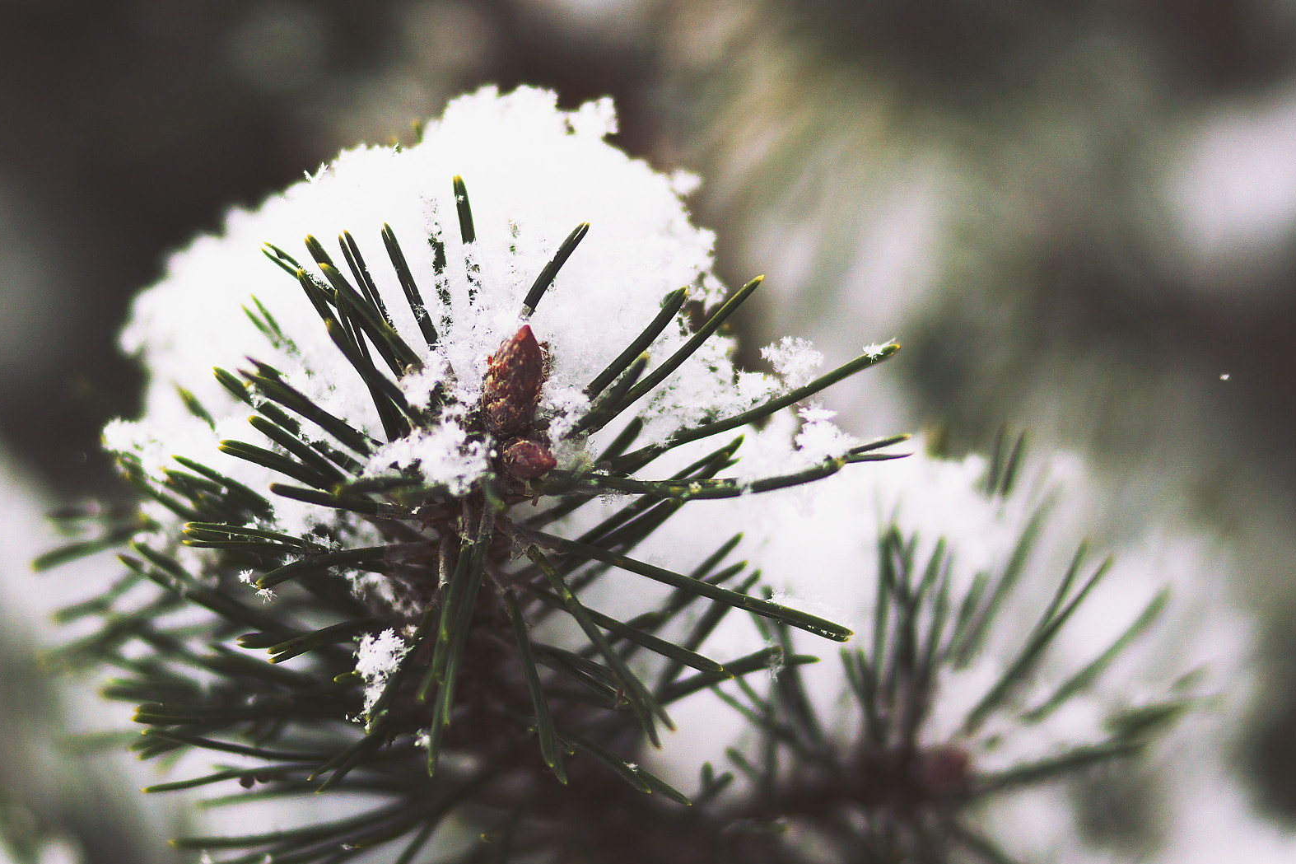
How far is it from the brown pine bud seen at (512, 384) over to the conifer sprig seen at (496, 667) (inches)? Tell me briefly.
The distance is about 1.6 inches.

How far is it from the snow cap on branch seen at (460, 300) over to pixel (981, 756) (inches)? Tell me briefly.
The distance is about 4.3 inches.

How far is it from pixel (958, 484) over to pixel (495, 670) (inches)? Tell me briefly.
The distance is about 2.8 inches.

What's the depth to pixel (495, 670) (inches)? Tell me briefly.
Estimated at 5.6 inches.

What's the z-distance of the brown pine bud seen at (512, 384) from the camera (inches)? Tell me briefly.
4.7 inches, roughly.

